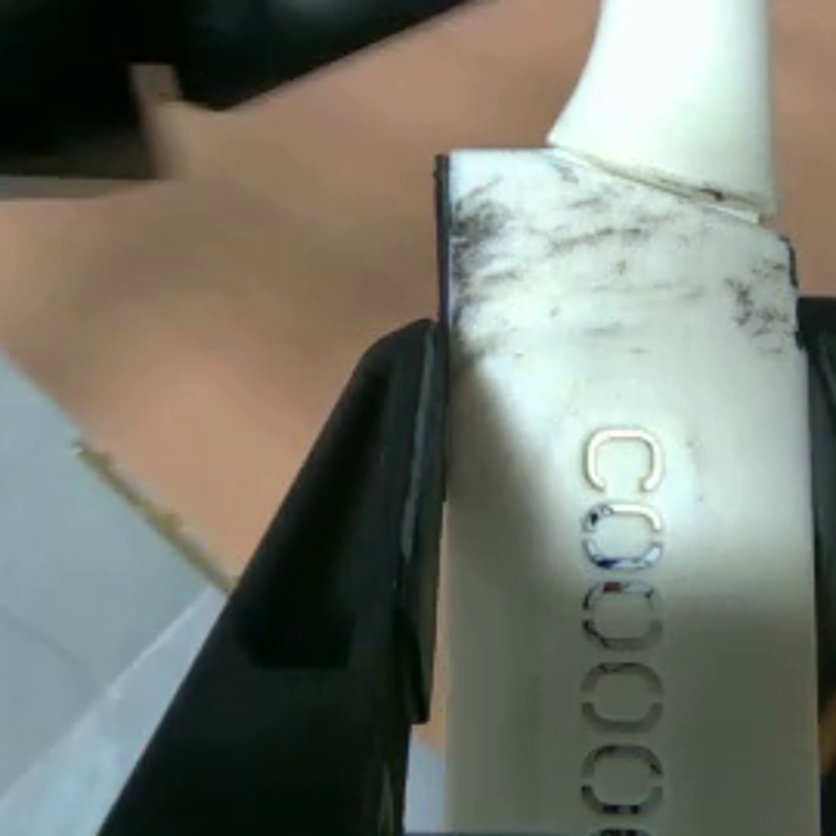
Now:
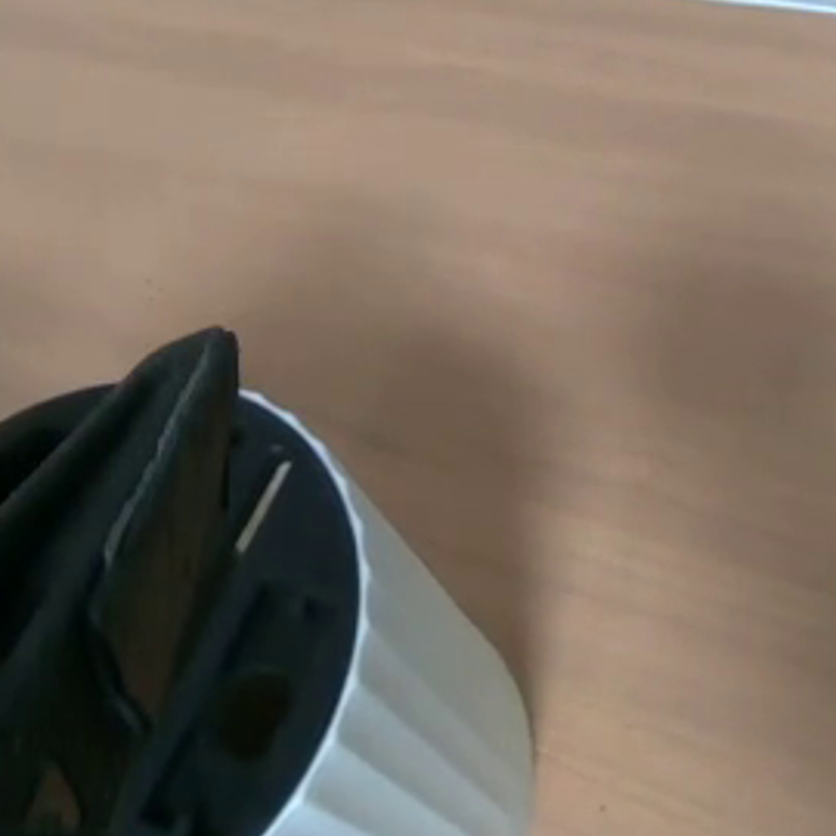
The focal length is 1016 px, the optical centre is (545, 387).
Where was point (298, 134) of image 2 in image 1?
[789, 112]
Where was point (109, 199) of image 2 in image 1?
hidden
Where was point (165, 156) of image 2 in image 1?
hidden
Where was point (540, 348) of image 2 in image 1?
out of view
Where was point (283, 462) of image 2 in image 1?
out of view
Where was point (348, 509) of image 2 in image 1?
out of view
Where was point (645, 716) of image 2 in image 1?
out of view
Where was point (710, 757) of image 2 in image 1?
out of view
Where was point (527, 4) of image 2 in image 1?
out of view
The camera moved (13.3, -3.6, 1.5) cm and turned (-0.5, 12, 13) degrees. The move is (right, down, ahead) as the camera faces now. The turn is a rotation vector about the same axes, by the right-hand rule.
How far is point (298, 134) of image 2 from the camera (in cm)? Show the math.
In image 1: (789, 112)
Lens distortion: small
Corrected for the turn = (789, 112) rotated by (0.5, -12, -13) degrees = (507, 85)
Shift in x = 507 - 298 = 209 px
Pixels from centre = 507 - 545 = -38 px
Depth = (focal length * move right - pixels from centre * move ahead) / shift = (1016 * 13.3 - (-38) * 1.5) / 209 = (13512.8 - (-57)) / 209 = 13569.8 / 209 = 64.9 cm
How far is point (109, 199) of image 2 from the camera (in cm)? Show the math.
In image 1: hidden, so can't triangulate
Depth by eye: about 64.5 cm
